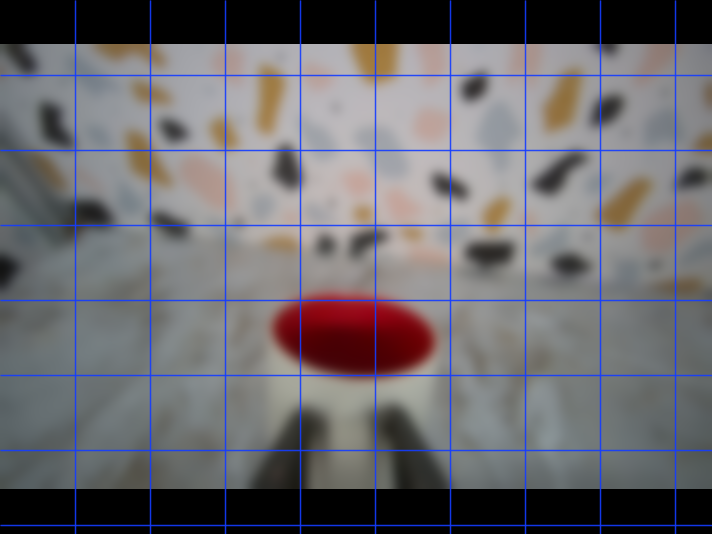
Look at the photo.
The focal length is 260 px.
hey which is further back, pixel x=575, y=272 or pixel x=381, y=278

pixel x=575, y=272

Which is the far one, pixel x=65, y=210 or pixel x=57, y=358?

pixel x=65, y=210

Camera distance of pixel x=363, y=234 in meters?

~0.315 m

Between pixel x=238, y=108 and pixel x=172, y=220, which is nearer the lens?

pixel x=238, y=108

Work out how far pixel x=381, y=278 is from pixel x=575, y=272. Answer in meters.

~0.253 m

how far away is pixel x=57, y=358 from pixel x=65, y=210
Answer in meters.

~0.212 m

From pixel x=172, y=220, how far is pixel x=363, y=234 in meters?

~0.236 m

